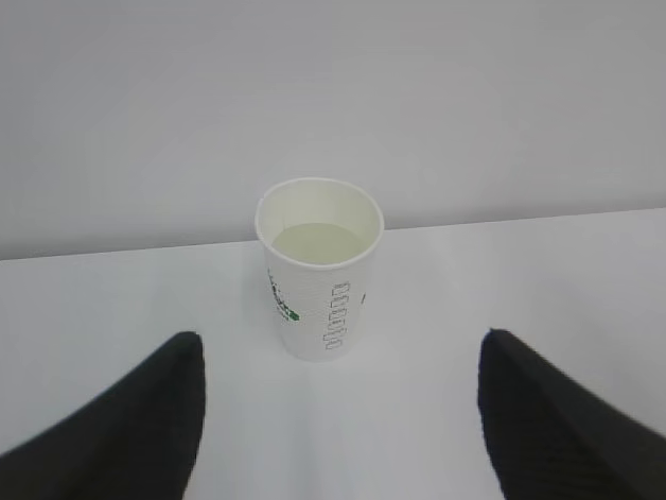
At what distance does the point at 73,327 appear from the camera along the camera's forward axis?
0.418m

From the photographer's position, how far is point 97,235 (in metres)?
0.493

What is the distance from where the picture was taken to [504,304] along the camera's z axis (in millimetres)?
440

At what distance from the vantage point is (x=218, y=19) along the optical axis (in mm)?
358

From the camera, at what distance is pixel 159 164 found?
17.46 inches

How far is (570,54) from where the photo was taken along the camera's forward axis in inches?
16.46

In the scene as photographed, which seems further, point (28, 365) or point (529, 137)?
point (529, 137)

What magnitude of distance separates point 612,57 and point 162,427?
46.1cm

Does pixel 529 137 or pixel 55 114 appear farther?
pixel 529 137

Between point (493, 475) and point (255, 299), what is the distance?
0.725 feet

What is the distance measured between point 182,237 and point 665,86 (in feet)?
1.509

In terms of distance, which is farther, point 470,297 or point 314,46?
point 470,297

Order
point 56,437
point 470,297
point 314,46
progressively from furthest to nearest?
point 470,297 → point 314,46 → point 56,437

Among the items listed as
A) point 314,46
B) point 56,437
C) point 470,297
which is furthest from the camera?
point 470,297

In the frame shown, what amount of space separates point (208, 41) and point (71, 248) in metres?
0.255

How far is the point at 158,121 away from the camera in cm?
41.3

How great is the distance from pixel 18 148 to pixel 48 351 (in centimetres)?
16.1

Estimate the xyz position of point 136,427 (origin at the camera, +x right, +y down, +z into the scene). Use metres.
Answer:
(-0.032, 0.028, 0.085)

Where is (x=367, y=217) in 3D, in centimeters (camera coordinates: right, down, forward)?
(2.3, -2.2, 35.2)

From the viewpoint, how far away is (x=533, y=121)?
1.525 ft

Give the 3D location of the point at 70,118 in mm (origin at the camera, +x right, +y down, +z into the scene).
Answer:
(-201, -101, 399)

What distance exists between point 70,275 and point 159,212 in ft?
0.303

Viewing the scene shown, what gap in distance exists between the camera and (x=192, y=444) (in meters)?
0.112
